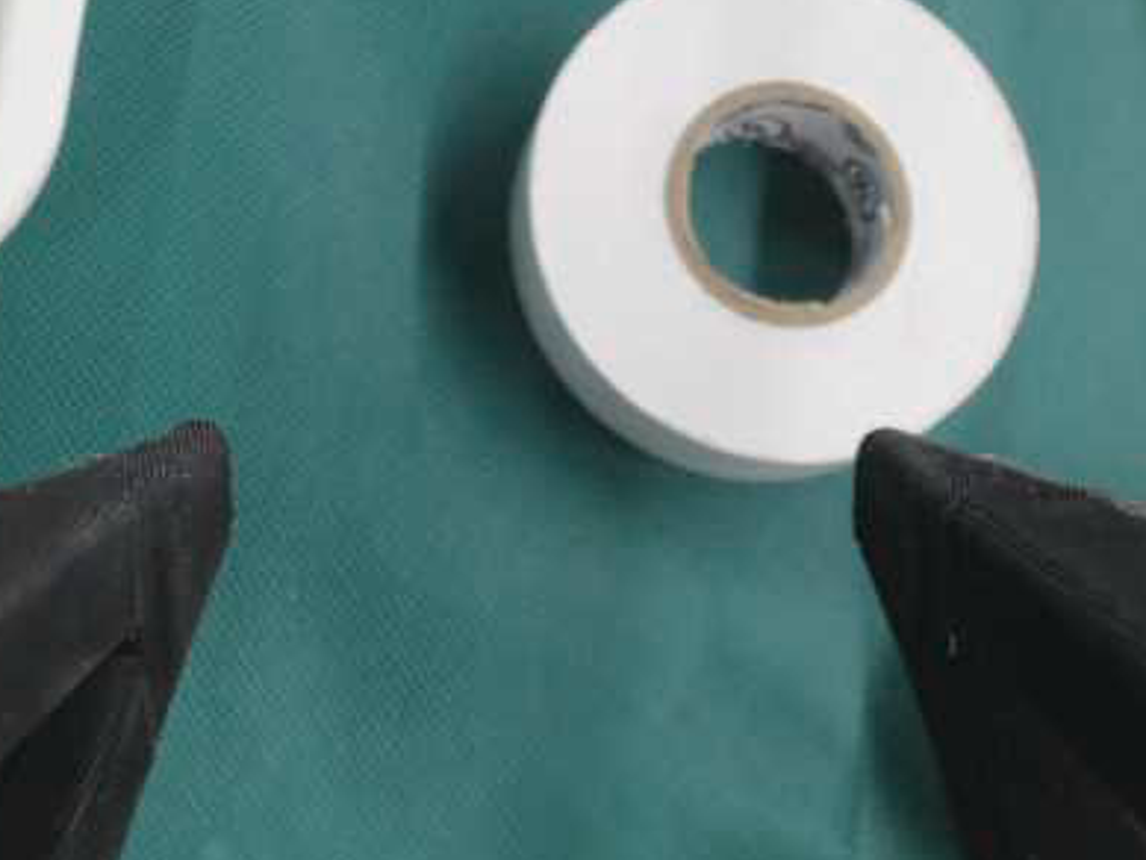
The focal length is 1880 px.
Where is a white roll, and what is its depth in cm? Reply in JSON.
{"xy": [611, 290], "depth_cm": 26.2}
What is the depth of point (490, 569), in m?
0.268
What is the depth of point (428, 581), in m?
0.267
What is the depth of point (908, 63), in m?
0.275
